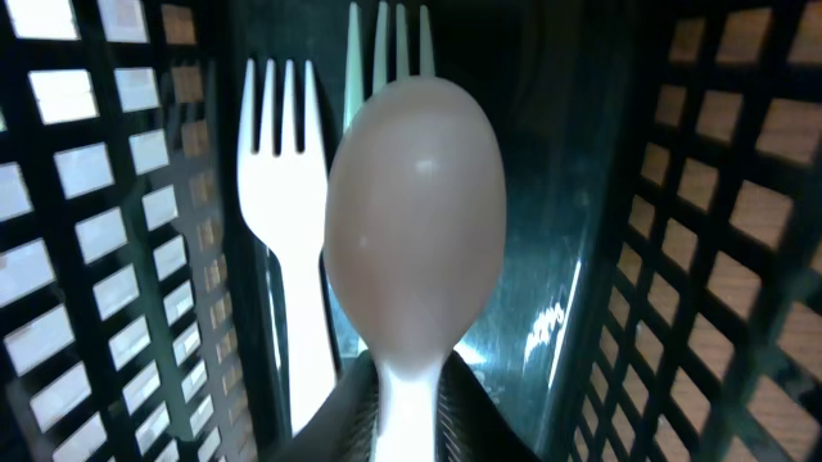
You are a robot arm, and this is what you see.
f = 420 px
how far should the hand go to the side and up or down to be in front of the white plastic spoon @ (x=411, y=231)
Measure in cm. right by 0.1; up by 3.7
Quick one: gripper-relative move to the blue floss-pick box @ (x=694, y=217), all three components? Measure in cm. blue floss-pick box not visible
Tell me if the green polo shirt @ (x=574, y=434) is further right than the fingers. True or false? not in view
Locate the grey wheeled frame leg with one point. grey wheeled frame leg not found
